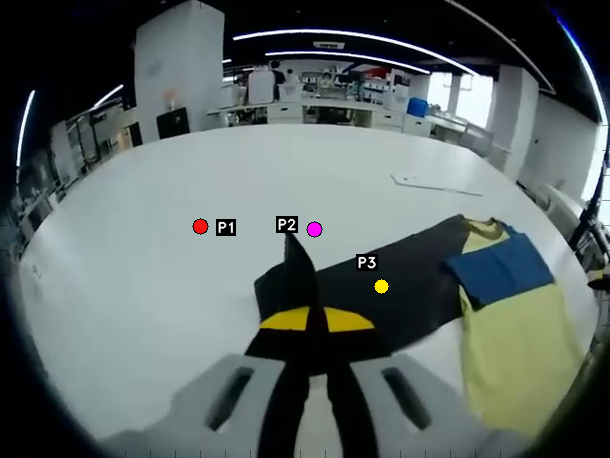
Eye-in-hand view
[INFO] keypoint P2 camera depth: 28.9 cm
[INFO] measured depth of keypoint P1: 28.4 cm
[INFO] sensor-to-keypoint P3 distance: 20.6 cm
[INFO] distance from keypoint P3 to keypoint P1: 27.4 cm
